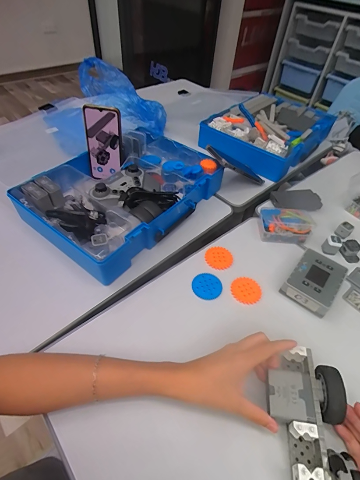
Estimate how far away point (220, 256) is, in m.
0.501
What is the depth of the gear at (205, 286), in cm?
46.0
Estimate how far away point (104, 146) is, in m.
0.576
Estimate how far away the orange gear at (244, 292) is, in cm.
45.9
